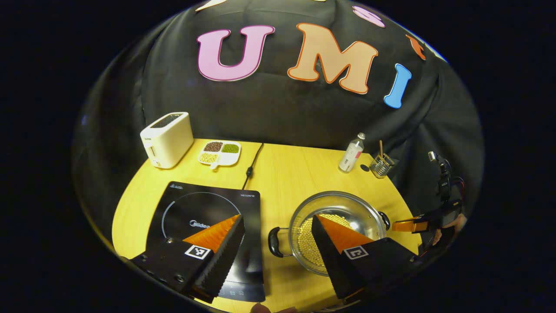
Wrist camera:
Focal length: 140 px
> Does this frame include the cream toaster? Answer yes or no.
Yes.
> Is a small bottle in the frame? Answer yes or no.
Yes.
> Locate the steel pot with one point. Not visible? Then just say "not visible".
column 339, row 213
